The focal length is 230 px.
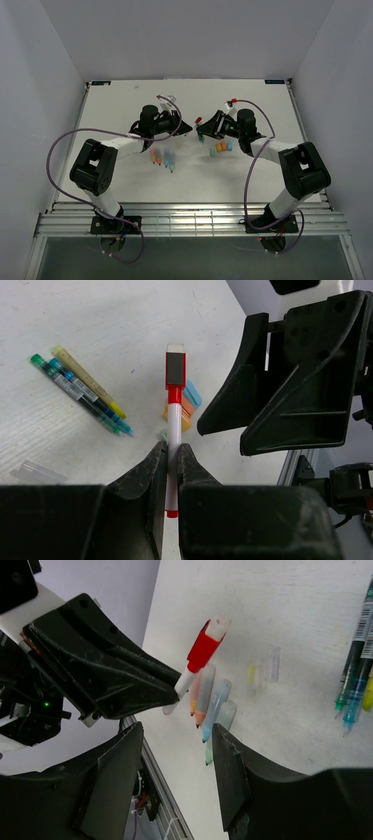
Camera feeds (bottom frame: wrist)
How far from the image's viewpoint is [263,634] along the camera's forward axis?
281 mm

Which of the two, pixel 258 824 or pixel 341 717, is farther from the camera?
pixel 341 717

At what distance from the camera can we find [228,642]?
339 mm

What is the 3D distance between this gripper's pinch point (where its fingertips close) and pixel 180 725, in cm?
30.2

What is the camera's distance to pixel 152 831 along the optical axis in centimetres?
52.7

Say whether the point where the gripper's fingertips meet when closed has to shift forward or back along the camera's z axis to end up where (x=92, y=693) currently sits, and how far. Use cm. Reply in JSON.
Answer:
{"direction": "forward", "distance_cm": 4.6}

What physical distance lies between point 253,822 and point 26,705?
0.289 meters

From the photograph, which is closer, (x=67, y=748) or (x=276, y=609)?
(x=276, y=609)

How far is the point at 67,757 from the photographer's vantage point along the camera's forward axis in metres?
0.821

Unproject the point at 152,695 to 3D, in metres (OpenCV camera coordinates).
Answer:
(-0.026, -0.006, 0.179)

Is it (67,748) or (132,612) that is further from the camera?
(67,748)

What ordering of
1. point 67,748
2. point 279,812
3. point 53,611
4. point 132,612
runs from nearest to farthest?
point 279,812 → point 53,611 → point 132,612 → point 67,748

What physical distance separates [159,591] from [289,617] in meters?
0.473

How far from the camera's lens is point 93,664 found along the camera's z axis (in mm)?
171

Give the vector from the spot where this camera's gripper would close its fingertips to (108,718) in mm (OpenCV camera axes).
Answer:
(-64, -4, 56)

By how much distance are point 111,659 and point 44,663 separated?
0.204 feet

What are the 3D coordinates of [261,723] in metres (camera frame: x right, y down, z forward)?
(0.089, 0.024, 0.272)

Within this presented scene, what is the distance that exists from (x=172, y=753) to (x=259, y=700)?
0.820 feet

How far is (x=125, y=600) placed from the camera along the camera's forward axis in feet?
2.264

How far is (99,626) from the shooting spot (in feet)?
0.615

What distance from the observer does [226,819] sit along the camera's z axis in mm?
97

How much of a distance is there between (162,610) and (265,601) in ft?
1.218

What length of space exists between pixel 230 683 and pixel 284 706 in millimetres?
99

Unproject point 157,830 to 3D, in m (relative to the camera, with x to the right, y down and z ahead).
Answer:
(-0.065, 0.285, 0.506)

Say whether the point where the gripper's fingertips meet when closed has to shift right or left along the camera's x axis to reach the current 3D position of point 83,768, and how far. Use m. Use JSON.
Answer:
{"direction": "left", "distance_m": 0.027}

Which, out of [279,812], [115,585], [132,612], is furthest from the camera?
[132,612]

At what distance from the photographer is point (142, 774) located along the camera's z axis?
0.580 meters
